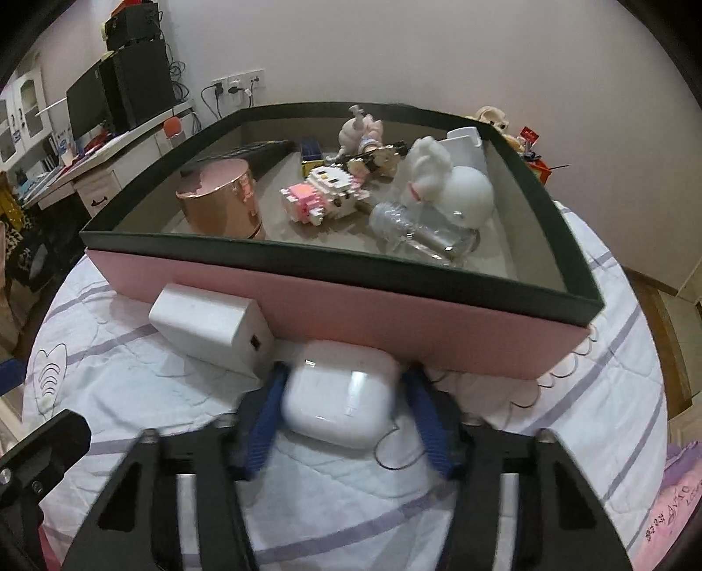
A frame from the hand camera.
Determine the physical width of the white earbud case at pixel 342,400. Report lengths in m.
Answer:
0.042 m
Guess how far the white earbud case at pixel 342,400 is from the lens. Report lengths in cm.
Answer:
9.5 cm
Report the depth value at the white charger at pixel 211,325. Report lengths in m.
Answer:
0.094 m
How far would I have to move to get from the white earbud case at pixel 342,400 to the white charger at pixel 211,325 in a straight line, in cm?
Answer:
5.7 cm
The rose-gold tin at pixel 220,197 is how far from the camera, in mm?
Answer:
123 mm
